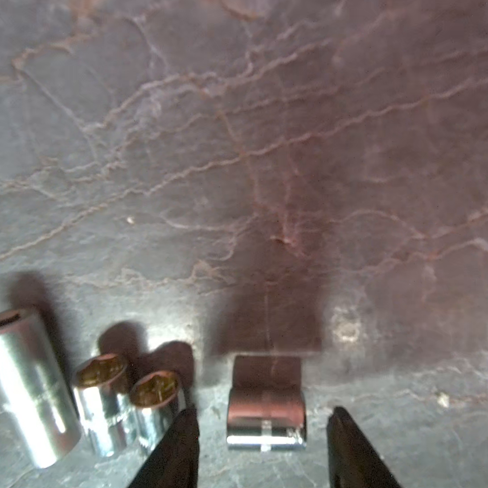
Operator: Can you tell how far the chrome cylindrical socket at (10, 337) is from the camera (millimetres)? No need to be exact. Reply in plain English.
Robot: Its depth is about 87 mm.
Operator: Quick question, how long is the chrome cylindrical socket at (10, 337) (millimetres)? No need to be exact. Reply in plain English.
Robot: My estimate is 49 mm.
